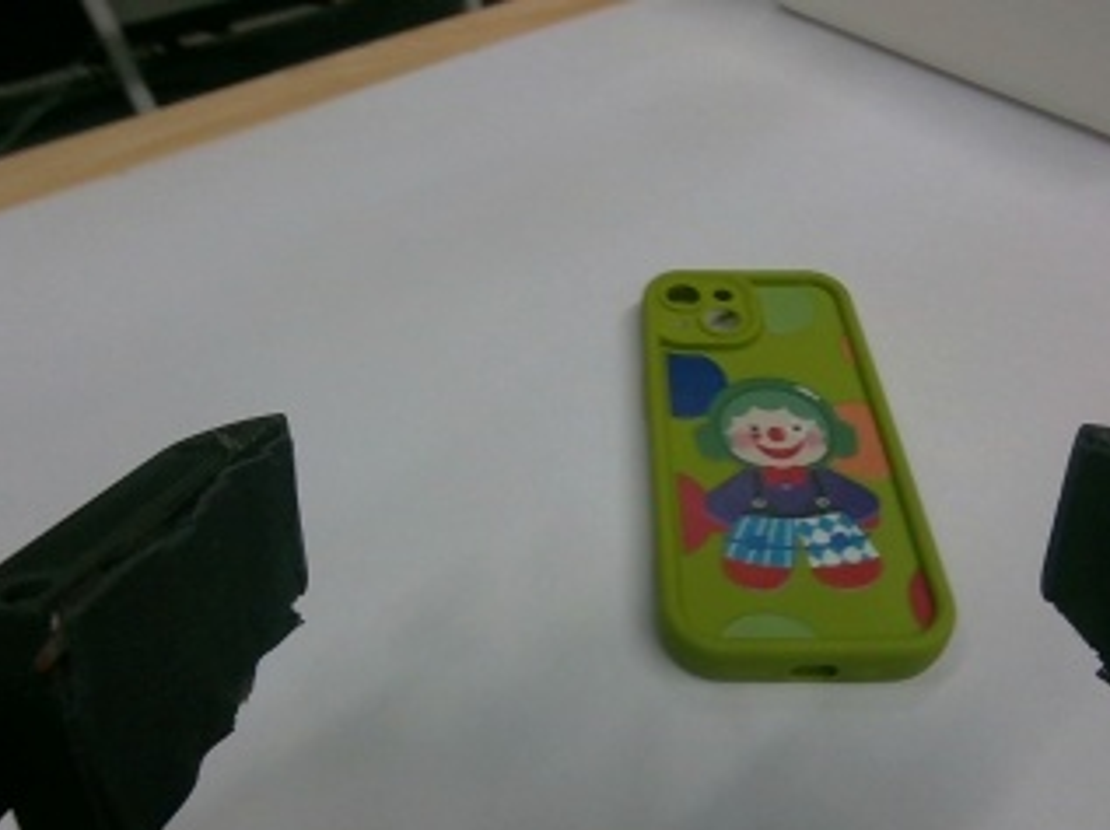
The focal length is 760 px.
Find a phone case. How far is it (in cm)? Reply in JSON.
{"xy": [800, 586], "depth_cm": 19.5}
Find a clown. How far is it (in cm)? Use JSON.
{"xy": [786, 506], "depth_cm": 21.2}
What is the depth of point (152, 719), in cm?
6.5
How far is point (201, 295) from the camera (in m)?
0.289
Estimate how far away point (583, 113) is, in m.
0.380
